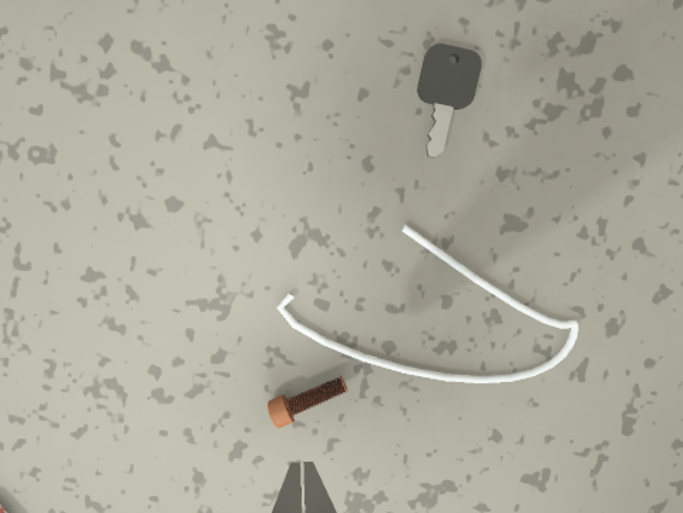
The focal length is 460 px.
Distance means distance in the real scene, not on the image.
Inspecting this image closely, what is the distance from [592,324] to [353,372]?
109mm

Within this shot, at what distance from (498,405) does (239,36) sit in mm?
196

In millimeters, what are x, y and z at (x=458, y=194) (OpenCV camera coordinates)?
(50, -27, 202)

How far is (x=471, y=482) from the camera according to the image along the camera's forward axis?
0.713ft

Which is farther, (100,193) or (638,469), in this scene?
(638,469)

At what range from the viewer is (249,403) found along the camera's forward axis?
8.00 inches

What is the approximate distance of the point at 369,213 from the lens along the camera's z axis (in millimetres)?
199

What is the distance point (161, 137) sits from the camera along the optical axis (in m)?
0.187

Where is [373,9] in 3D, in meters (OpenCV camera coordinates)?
(0.013, -0.101, 0.190)

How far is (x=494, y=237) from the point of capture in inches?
8.09

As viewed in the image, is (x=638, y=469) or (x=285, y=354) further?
(x=638, y=469)

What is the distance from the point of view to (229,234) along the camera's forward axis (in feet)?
0.637

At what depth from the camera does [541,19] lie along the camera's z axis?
0.647ft

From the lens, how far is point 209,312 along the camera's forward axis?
197 millimetres

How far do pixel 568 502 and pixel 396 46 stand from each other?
8.65 inches

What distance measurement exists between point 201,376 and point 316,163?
0.107 metres

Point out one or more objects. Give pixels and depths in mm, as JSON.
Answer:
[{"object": "key", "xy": [447, 87], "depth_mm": 193}, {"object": "bolt", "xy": [303, 401], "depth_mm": 196}]
